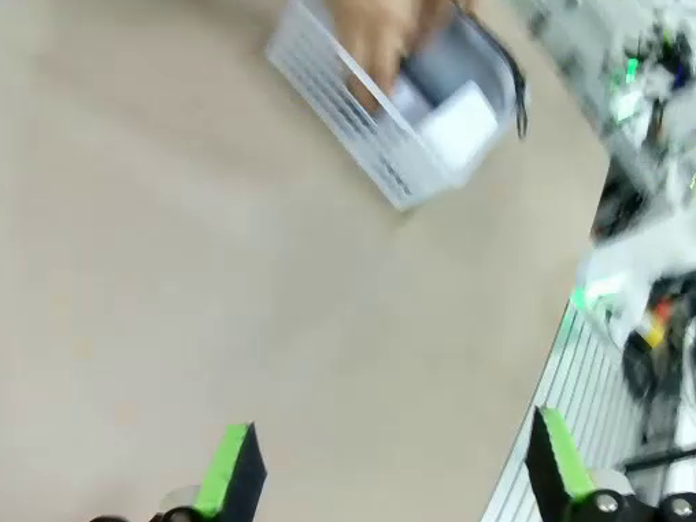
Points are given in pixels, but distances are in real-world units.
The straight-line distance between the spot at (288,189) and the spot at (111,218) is 147 mm.
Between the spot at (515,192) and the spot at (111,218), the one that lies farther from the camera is the spot at (515,192).
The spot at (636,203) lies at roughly 1814 mm from the camera.
